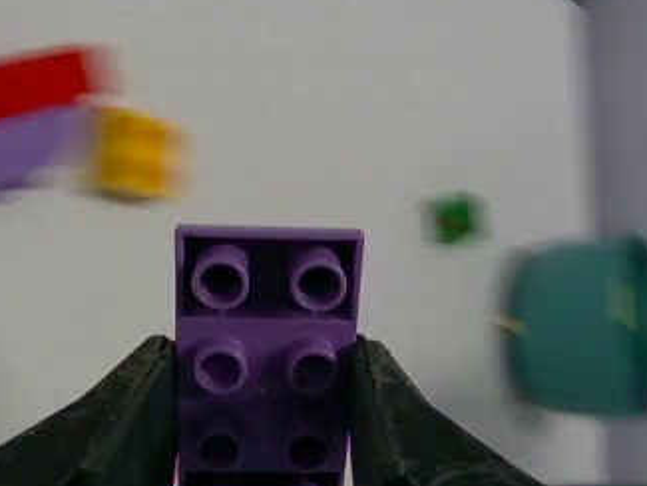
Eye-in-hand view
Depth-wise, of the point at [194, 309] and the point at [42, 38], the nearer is the point at [194, 309].
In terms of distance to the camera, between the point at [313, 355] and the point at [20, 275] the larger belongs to the point at [20, 275].
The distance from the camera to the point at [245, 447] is 142 mm.
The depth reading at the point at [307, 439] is 144 mm.
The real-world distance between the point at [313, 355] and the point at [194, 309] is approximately 23 mm.
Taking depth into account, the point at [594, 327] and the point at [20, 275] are 415 mm apart.
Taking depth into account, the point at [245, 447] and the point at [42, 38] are 224 mm apart.
